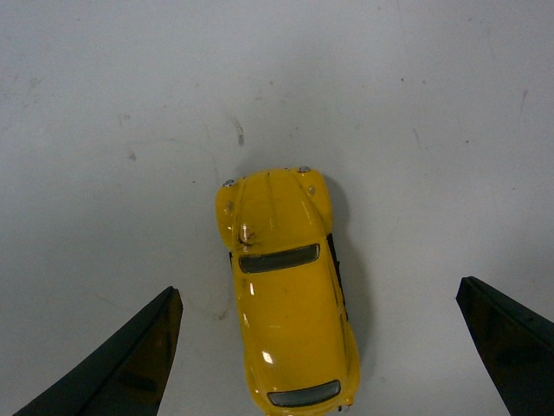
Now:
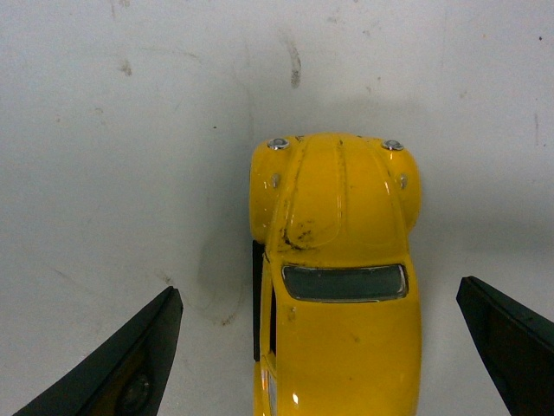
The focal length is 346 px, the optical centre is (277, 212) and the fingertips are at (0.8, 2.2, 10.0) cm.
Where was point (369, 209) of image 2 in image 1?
[287, 212]
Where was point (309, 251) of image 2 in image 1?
[255, 245]
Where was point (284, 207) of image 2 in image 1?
[236, 221]
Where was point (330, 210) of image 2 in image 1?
[264, 217]
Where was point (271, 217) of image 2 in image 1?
[231, 230]
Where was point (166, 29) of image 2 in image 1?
[154, 127]
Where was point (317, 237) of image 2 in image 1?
[259, 236]
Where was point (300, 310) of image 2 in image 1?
[249, 279]
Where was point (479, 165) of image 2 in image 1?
[382, 171]
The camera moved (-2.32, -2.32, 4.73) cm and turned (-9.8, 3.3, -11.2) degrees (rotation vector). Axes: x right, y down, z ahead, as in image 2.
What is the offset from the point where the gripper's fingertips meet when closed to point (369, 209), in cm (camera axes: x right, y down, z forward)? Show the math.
In image 1: (287, 212)
Lens distortion: small
With the camera's turn undone = (287, 212) rotated by (9.8, -3.3, 11.2) degrees = (273, 153)
Parallax in x = 273 − 369 = -96 px
Pixels from centre = 273 − 277 = -4 px
Depth = (focal length × move right − pixels from centre × move ahead) / parallax = (346 × (-2.32) − (-4) × 4.73) / (-96) = (-802.72 − (-18.92)) / (-96) = -783.8 / (-96) = 8.2 cm
Right of the camera = (x − centre x) × depth / focal length = (369 − 277) × 8.2 / 346 = 2.2 cm
Down from the camera = (y − centre y) × depth / focal length = (209 − 212) × 8.2 / 346 = -0.1 cm
Offset = (right, down, depth) − fingertips = (2.2, -0.1, 8.2) − (0.8, 2.2, 10.0) = (1.4, -2.3, -1.8) cm
Would the fingertips close on that exact spot? no
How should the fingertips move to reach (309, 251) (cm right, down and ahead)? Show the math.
In image 1: (255, 245)
Lens distortion: small
With the camera's turn undone = (255, 245) rotated by (9.8, -3.3, 11.2) degrees = (235, 179)
Parallax in x = 235 − 309 = -74 px
Pixels from centre = 235 − 277 = -42 px
Depth = (focal length × move right − pixels from centre × move ahead) / parallax = (346 × (-2.32) − (-42) × 4.73) / (-74) = (-802.72 − (-198.66)) / (-74) = -604.06 / (-74) = 8.2 cm
Right of the camera = (x − centre x) × depth / focal length = (309 − 277) × 8.2 / 346 = 0.8 cm
Down from the camera = (y − centre y) × depth / focal length = (251 − 212) × 8.2 / 346 = 0.9 cm
Offset = (right, down, depth) − fingertips = (0.8, 0.9, 8.2) − (0.8, 2.2, 10.0) = (0.0, -1.3, -1.8) cm
Would the fingertips close on that exact spot? no
